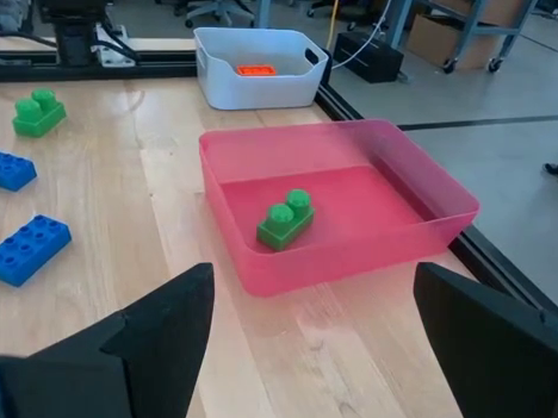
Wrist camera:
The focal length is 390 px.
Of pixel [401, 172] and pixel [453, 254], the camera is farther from pixel [401, 172].
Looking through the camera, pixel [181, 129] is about 52.0 centimetres away.
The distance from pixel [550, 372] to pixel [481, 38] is 363.3 centimetres.
